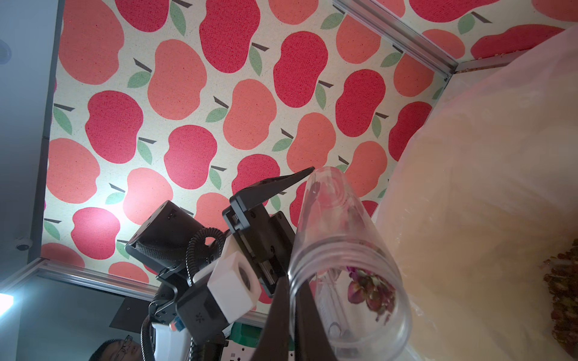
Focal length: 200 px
* **camera depth of point x=223, y=72:** 21.3 inches
* **estimated depth of point x=503, y=204:** 8.3 inches
* **camera-to-point x=424, y=319 distance:** 6.5 inches
* **nearest to cam (point x=297, y=260|point x=132, y=317):** Point x=297, y=260
* **viewer distance to point x=286, y=101:** 22.9 inches
* **3D distance between point x=297, y=260 and point x=132, y=317:** 42.4 inches
* **spatial distance point x=223, y=72 to point x=424, y=319:** 23.6 inches
* **point x=272, y=188 distance from viewpoint:** 6.7 inches
